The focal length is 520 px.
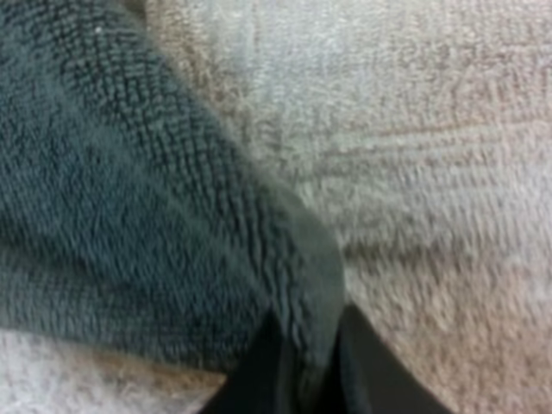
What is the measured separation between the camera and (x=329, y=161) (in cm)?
13.4

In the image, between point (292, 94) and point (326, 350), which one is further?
point (292, 94)

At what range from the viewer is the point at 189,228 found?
0.420ft

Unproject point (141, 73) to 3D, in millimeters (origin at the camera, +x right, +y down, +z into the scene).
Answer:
(-33, -33, 125)

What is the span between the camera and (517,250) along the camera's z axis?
0.131 m

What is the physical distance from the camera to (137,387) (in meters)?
0.143

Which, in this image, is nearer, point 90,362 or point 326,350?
point 326,350

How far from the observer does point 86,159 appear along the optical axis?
135mm

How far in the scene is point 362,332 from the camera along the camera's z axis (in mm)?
88

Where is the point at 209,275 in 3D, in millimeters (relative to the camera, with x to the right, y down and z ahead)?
(-18, 15, 131)

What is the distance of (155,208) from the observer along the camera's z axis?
0.430 ft

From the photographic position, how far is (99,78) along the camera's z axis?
0.414 ft

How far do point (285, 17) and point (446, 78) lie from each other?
4.3 cm

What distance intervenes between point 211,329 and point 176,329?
0.034 ft

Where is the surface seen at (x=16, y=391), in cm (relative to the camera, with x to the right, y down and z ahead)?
(-7.3, 4.8, 14.5)

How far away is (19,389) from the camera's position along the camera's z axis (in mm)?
145

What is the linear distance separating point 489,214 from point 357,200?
0.033 meters

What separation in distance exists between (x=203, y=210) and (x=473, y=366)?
7.7 cm

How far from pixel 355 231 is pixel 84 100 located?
0.244ft

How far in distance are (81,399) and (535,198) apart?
0.427 ft

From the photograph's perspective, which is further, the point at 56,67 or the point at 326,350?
the point at 56,67
